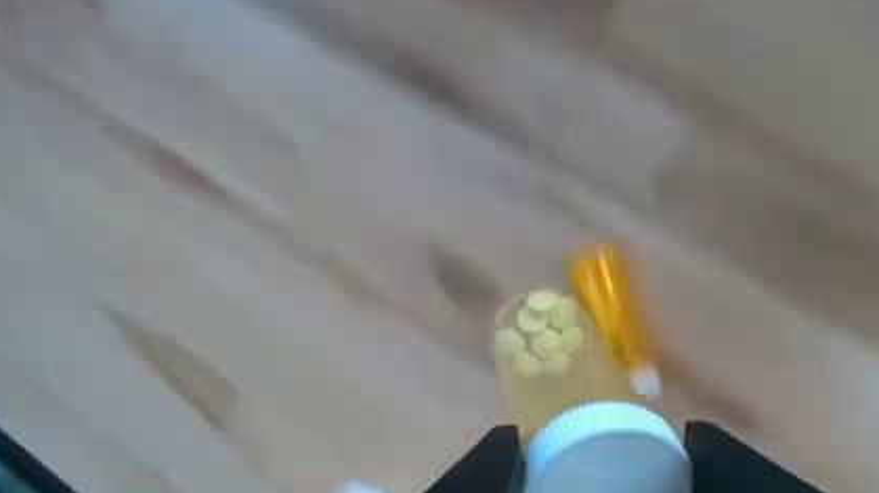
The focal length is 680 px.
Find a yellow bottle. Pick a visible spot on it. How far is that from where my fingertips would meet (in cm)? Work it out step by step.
Where the fingertips would meet: pixel (605, 452), depth ≈ 10.9 cm
Yellow bottle: pixel (605, 458), depth ≈ 9.4 cm
Forward = object depth - fingertip depth = 9.4 - 10.9 = -1.5 cm
Right of the fingertips ≈ -0.2 cm
Down from the fingertips ≈ -0.2 cm
Straight-line distance = √(forward² + right² + down²) = √((-1.5)² + (-0.2)² + (-0.2)²) = 1.5 cm
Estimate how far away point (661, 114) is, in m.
0.281
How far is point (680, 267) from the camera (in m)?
0.287
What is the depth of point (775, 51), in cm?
26.5
